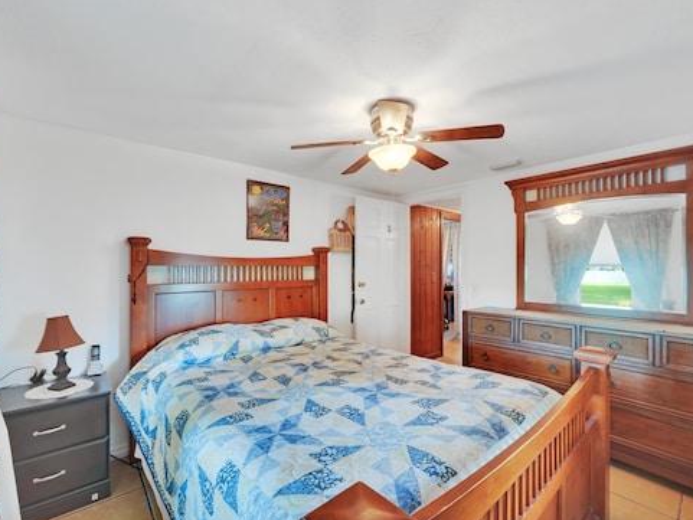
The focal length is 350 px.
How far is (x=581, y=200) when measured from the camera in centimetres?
304

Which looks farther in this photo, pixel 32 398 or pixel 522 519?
pixel 32 398

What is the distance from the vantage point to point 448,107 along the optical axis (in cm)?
204

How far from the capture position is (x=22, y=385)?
2199 mm

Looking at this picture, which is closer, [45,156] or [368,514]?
[368,514]

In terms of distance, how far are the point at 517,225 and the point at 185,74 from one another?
122 inches

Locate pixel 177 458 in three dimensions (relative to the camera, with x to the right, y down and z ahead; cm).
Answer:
(-71, 84, 149)

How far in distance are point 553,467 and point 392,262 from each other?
320 centimetres

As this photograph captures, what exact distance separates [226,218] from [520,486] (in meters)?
2.86

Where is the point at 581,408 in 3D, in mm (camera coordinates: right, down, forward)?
(1029, 649, 1530)

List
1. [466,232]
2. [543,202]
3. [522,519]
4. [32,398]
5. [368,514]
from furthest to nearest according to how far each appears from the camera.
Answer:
[466,232], [543,202], [32,398], [522,519], [368,514]

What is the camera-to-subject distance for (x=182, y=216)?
9.58ft

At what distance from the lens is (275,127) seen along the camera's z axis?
239 centimetres

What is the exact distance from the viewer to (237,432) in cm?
137

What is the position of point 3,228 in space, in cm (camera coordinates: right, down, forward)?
(-212, -20, 217)

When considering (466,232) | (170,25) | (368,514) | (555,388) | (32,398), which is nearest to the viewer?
(368,514)

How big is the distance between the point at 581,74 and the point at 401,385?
184cm

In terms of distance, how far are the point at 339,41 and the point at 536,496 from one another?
1.88 meters

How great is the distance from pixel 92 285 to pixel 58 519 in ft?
4.53

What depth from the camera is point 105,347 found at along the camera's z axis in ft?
8.36

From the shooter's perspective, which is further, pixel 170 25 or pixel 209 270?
pixel 209 270

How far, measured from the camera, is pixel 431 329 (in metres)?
5.03

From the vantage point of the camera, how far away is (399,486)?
1.05m
